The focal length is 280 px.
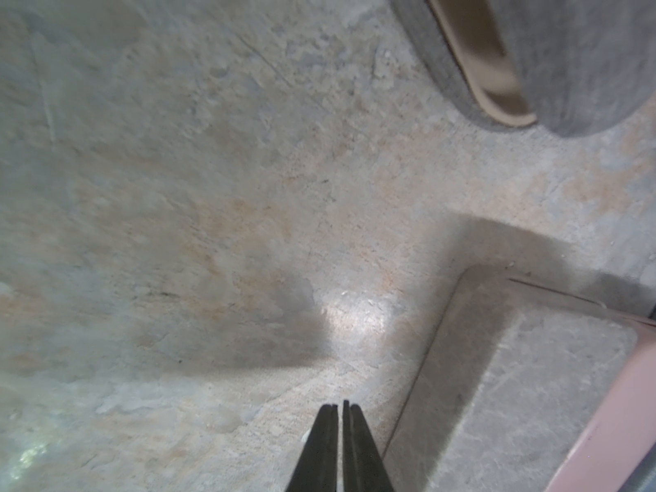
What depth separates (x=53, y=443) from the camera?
9.5 cm

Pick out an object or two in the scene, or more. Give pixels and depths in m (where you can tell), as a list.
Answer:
- grey rectangular case [512, 383]: 0.087 m
- grey felt glasses case [563, 64]

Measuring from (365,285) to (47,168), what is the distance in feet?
0.312

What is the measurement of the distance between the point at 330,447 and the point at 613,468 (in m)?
0.151

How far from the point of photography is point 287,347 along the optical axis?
10.2 centimetres

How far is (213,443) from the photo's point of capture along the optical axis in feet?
0.357

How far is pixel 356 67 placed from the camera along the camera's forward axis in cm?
8.0

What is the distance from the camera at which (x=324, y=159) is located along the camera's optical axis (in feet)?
0.281

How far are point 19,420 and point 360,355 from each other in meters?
0.115

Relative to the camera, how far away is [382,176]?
9.1cm

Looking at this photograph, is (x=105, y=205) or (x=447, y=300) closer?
(x=105, y=205)

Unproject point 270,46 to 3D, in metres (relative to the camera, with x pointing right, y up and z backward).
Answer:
(-0.015, 0.049, -0.075)

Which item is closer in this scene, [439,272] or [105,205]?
[105,205]

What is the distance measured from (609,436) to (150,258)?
189 mm

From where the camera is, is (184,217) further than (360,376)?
No

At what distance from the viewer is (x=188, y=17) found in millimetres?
71

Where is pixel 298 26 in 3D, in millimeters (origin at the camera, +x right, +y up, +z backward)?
(-8, 54, -75)

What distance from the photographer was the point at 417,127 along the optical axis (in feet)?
0.290
